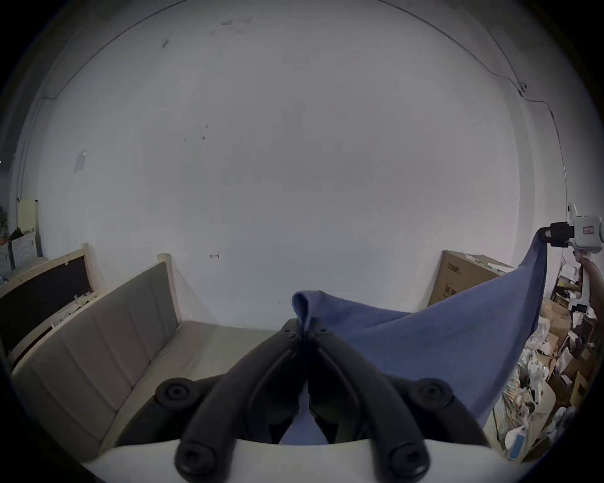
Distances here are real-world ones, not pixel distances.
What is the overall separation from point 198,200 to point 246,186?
0.789 ft

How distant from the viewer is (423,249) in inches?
32.66

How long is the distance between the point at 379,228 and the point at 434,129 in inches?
27.01

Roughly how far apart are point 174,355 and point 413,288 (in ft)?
4.17

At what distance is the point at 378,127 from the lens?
2.230 ft

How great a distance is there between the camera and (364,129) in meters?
0.68

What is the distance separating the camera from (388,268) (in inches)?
32.89

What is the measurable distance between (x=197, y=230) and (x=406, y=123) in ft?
3.78

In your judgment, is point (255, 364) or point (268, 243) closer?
point (255, 364)

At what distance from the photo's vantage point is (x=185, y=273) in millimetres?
776

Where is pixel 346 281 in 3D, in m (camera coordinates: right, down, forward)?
(0.211, 0.187, 0.833)

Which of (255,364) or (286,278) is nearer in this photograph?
(255,364)

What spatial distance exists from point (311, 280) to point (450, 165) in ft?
3.34

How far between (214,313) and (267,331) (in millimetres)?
304

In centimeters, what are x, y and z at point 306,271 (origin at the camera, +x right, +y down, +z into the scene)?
(1.9, 13.4, 80.9)

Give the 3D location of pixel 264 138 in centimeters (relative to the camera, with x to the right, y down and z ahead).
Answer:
(-16.3, -44.5, 66.9)

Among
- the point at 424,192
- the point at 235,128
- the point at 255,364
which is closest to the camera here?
the point at 255,364

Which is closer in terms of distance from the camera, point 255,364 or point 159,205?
point 255,364

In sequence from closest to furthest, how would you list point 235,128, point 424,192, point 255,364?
point 255,364
point 235,128
point 424,192

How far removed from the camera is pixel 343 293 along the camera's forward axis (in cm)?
84.7

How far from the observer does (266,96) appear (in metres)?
0.62

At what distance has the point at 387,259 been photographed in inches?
32.45

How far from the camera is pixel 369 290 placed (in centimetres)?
85.4
